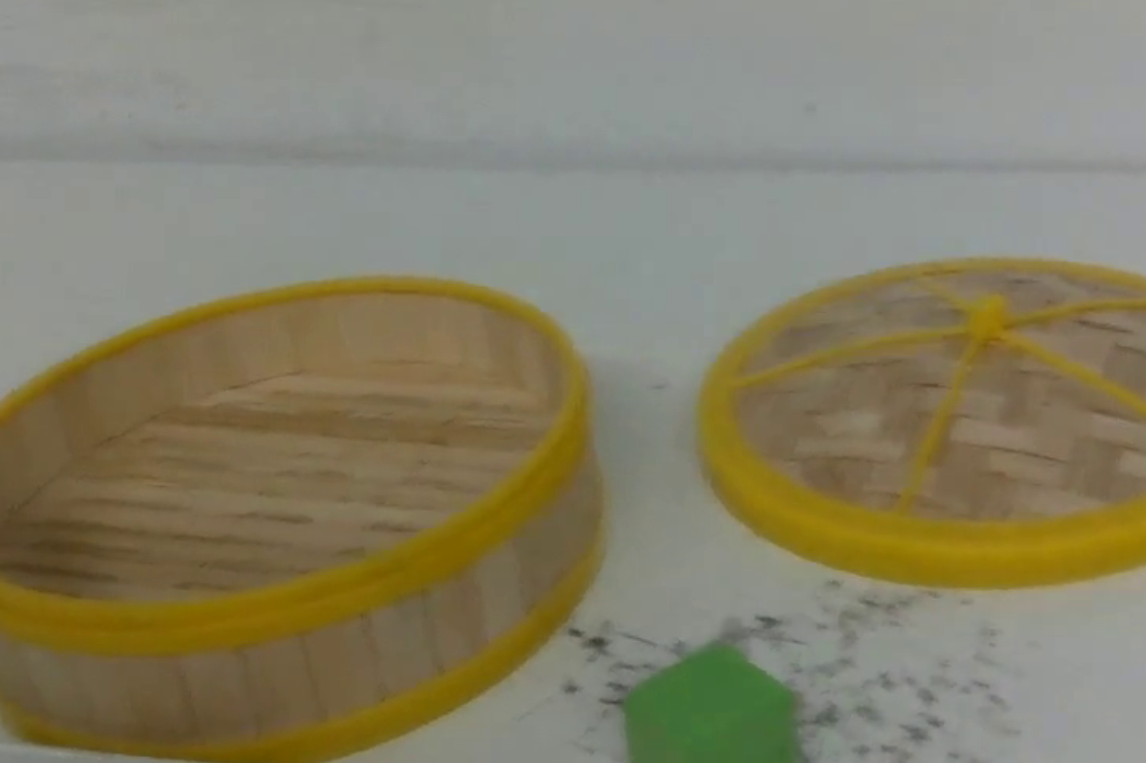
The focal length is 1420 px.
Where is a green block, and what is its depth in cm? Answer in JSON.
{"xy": [710, 716], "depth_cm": 37.9}
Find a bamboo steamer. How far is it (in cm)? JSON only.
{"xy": [264, 525], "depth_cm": 49.8}
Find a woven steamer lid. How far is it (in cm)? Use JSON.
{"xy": [996, 423], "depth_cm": 49.4}
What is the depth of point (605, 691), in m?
0.444
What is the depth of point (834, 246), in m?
0.697
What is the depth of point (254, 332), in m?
0.571
